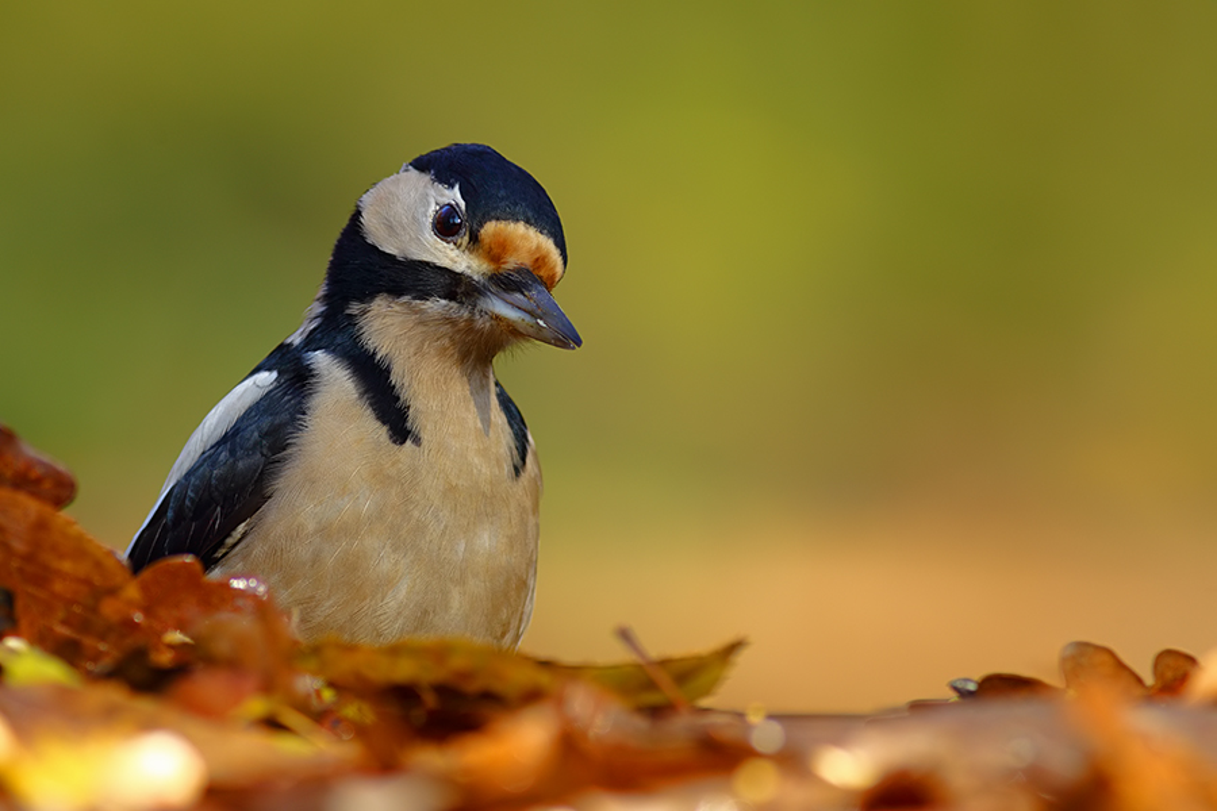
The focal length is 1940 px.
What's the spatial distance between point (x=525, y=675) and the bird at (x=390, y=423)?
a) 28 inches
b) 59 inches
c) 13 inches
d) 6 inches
d
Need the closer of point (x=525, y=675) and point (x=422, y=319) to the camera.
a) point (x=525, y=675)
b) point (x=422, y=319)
a
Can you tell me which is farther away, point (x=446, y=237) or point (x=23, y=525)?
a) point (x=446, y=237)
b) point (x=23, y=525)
a
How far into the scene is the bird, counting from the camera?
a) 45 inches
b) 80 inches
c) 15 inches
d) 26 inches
c
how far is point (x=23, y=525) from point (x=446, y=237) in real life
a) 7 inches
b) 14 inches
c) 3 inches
a
